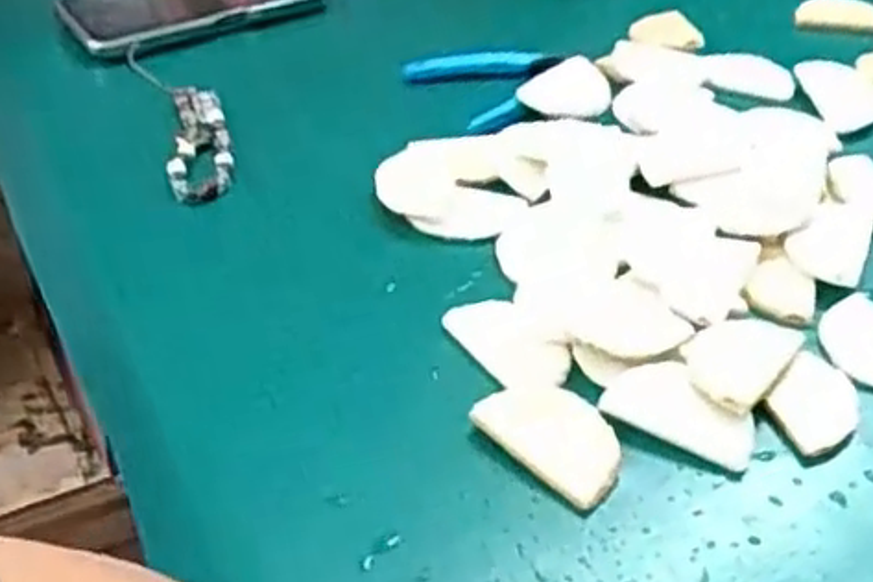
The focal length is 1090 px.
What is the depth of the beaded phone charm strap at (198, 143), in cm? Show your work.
Edges: (207, 89), (196, 203)
Actual size ≈ 6.7 cm
Size in pixels = √((207 - 196)² + (203 - 89)²) = 115 px
Depth = focal length · actual size / size in pixels = 1090 · 6.7 / 115 = 63.5 cm
